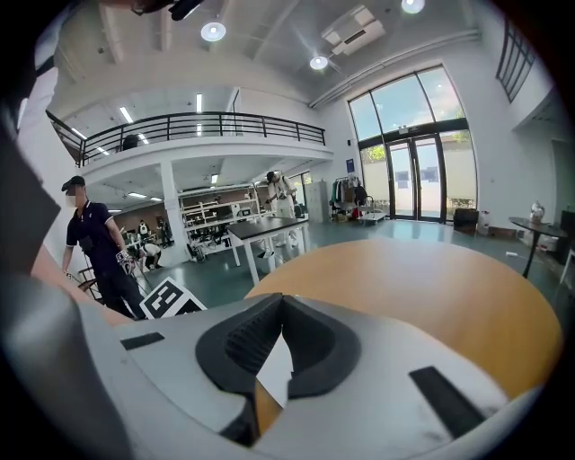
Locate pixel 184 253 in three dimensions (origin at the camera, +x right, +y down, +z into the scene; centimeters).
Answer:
(-209.1, 53.5, 245.4)

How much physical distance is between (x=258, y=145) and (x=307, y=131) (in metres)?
2.023

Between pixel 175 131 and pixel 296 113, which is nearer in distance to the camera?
pixel 175 131

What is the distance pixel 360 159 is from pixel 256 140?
307.1cm

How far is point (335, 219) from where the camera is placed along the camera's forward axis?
432.6cm

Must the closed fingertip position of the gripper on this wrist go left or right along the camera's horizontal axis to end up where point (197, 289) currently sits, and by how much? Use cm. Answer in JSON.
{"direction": "left", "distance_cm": 117.5}

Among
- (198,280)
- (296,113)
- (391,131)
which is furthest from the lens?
(296,113)

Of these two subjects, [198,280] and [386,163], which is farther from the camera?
[386,163]

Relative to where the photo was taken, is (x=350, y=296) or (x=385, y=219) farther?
(x=385, y=219)

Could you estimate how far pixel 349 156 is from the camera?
11.838ft

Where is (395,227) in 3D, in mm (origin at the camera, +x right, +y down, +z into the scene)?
(2571, -15, 2614)

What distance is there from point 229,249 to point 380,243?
309.9 centimetres

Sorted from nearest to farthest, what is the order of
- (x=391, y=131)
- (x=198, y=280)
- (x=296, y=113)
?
(x=198, y=280) < (x=391, y=131) < (x=296, y=113)

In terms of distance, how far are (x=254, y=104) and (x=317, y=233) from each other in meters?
3.957

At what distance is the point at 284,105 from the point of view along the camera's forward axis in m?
3.323

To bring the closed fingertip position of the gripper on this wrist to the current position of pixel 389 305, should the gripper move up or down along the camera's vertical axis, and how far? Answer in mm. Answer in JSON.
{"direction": "down", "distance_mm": 128}

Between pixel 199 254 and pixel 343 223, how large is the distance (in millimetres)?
3842

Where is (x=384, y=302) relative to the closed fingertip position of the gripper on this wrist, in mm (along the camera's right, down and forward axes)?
(249, 125, 152)

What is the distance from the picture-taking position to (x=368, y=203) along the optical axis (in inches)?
140.73

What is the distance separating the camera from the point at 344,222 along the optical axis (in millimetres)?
3928

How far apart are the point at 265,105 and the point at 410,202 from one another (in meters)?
4.783

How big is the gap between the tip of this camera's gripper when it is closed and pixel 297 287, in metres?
0.321

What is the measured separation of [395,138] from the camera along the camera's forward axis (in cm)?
253.9

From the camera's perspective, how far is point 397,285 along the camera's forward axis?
293 mm

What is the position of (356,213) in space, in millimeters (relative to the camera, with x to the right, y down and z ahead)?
(2090, -437, 3656)

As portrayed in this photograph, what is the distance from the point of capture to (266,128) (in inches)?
122.39

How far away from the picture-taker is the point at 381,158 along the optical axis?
121.12 inches
